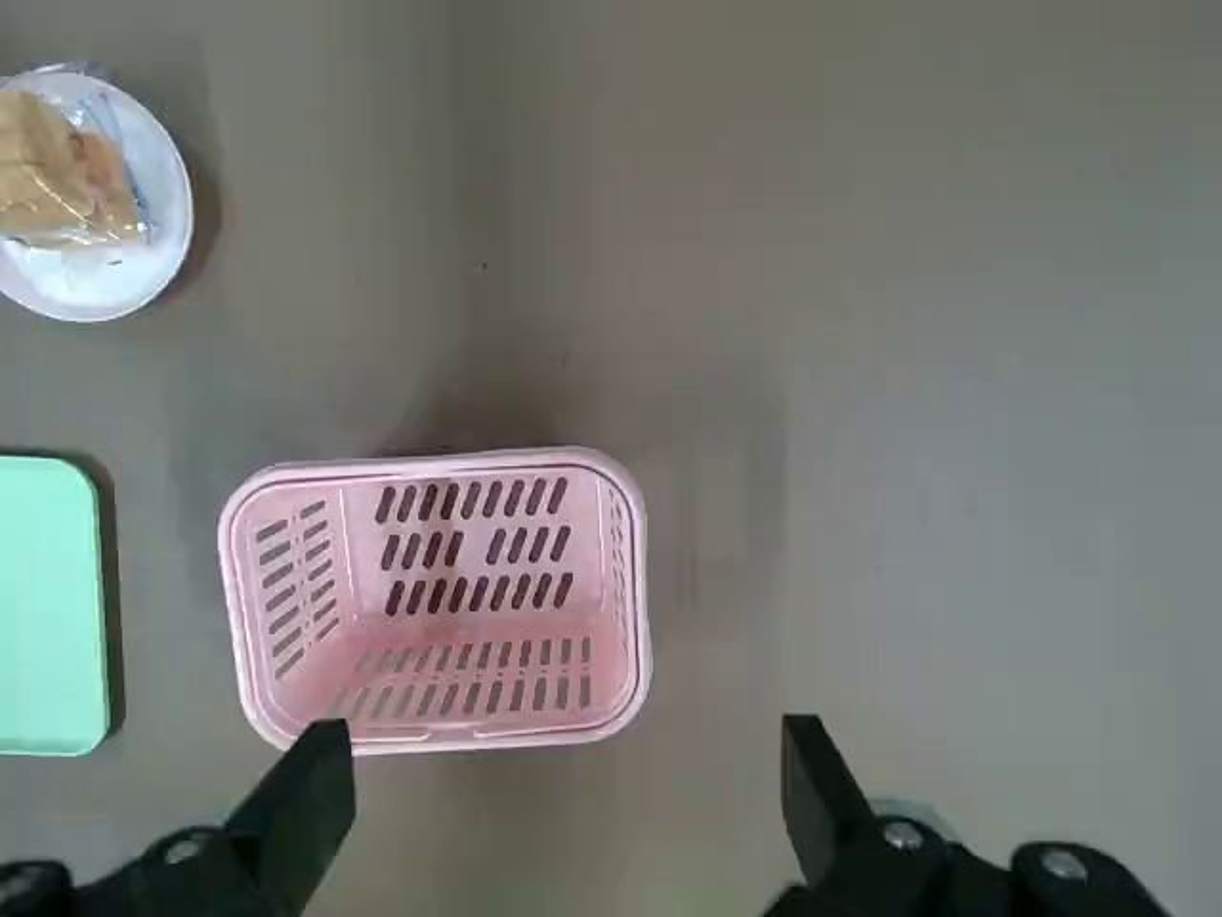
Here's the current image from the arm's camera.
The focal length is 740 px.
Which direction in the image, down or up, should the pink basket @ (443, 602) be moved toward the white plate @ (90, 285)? up
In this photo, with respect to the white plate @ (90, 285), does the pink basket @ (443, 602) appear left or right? right
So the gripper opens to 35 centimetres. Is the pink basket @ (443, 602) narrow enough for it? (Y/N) Y
